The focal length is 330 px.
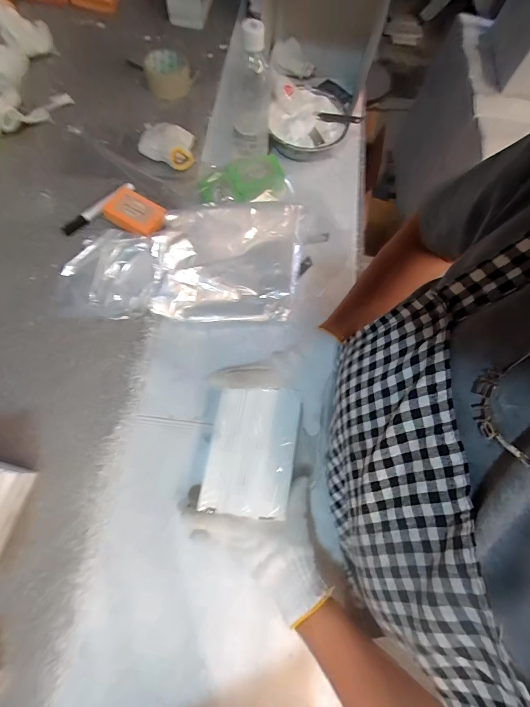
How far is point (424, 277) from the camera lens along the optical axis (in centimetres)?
41.0

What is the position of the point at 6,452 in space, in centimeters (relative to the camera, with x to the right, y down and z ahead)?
(-34.3, 13.2, 44.2)

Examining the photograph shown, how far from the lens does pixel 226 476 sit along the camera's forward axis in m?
0.383

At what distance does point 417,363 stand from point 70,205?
0.631 meters

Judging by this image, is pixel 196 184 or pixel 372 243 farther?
pixel 372 243

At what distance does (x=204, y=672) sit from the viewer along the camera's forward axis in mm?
375

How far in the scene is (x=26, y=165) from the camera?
0.624 m

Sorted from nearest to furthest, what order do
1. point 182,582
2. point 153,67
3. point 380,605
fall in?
1. point 380,605
2. point 182,582
3. point 153,67

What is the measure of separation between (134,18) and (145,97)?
0.268m

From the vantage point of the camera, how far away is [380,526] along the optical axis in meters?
0.215

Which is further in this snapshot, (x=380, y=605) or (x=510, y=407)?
(x=380, y=605)

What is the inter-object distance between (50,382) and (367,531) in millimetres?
468

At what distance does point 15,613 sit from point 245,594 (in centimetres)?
27.2

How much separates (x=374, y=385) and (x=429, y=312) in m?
0.062

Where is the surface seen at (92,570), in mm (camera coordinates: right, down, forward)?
(-212, 266, 408)

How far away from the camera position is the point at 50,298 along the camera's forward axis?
0.527 metres

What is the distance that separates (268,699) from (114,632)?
19.0 cm

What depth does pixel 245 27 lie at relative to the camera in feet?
1.511

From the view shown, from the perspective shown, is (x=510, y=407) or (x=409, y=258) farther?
(x=409, y=258)

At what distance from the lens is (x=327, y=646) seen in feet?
1.082

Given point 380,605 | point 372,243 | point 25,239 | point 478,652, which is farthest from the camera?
point 372,243

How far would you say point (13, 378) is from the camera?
0.479 metres

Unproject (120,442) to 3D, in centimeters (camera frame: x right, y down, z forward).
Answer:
(-20.1, 12.5, 46.3)
